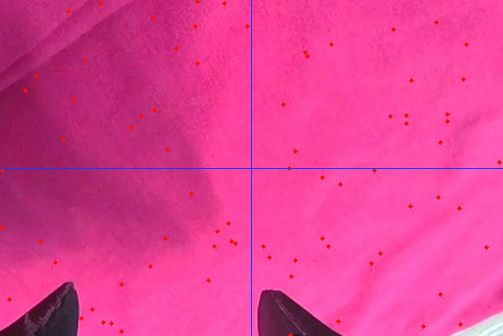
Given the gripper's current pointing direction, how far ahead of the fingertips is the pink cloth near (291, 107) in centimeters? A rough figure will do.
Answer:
4cm
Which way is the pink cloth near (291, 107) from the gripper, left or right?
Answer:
Right
